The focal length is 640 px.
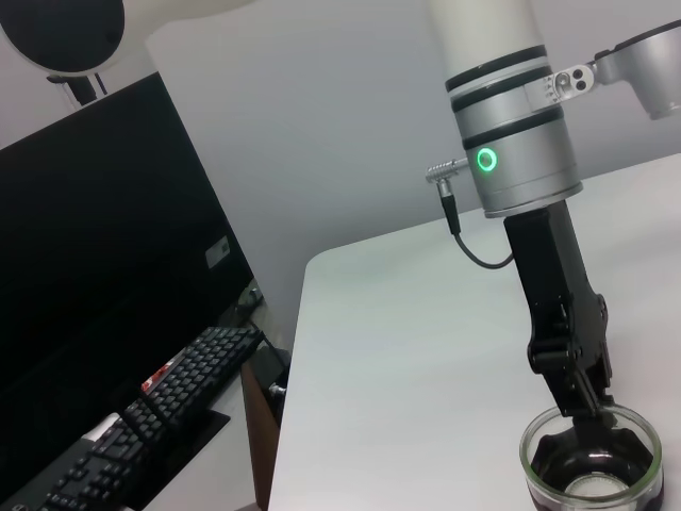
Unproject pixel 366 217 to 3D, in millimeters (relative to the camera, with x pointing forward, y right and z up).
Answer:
(827, 26, 53)

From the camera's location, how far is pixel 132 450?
2.819ft

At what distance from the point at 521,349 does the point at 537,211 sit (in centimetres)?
20.2

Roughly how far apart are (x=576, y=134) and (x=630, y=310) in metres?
0.291

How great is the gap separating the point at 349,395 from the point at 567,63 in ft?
1.419

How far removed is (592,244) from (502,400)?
0.213 m

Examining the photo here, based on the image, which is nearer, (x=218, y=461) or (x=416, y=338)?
(x=416, y=338)

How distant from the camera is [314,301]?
692 mm

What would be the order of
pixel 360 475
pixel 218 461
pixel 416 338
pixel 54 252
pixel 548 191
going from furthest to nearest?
1. pixel 218 461
2. pixel 54 252
3. pixel 416 338
4. pixel 360 475
5. pixel 548 191

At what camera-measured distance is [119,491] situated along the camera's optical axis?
0.810 meters

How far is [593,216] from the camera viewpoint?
0.652 metres

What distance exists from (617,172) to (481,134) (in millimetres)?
423

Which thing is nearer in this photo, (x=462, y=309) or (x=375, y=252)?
(x=462, y=309)

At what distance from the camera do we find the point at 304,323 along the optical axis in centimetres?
66.0

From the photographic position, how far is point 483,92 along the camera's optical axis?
340 millimetres

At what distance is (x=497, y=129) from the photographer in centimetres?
34.3

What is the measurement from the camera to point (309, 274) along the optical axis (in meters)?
0.748

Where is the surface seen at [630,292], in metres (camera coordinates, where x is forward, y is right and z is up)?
(0.536, 0.234, -0.027)

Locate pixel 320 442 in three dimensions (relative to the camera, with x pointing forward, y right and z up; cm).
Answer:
(50.5, -2.0, -14.3)

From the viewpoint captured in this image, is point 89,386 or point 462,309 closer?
point 462,309

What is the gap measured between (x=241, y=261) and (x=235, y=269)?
0.017m

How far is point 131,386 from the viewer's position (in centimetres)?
84.5

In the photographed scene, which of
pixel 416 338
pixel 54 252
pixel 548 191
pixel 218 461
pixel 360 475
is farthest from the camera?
pixel 218 461
